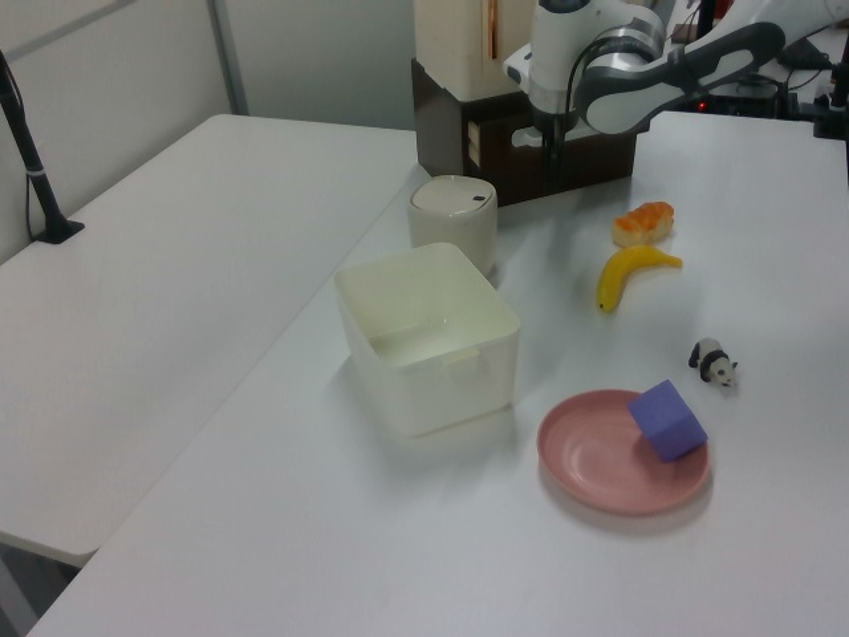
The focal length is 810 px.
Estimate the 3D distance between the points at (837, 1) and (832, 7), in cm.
0.8
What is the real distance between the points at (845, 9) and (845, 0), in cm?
1.4
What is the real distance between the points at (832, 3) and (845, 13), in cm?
2.5
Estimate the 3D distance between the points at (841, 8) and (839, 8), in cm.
0.3
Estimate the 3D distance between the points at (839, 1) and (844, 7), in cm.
1.0
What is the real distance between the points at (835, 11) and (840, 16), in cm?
1.4
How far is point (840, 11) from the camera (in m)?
0.896
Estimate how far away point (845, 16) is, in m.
0.907
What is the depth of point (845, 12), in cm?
89.8
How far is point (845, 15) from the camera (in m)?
0.903
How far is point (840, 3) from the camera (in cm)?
88.6
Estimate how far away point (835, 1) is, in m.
0.886
